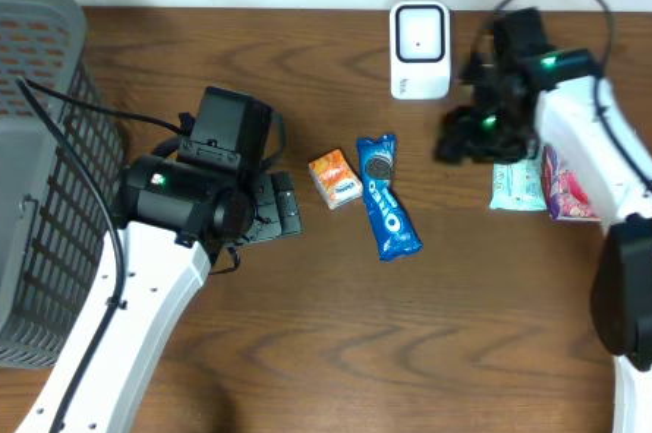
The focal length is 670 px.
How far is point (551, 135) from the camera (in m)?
0.65
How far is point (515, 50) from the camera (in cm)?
72.1
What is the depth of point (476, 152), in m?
0.81
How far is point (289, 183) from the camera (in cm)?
68.6
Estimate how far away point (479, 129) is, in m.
0.81
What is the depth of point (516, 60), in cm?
71.3
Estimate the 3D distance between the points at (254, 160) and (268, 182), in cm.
9.6
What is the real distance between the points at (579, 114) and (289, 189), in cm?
29.1
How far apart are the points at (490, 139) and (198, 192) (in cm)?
42.7
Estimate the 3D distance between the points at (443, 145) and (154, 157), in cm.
46.8
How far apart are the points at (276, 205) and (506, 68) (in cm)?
30.1
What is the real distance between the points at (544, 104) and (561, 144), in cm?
4.1
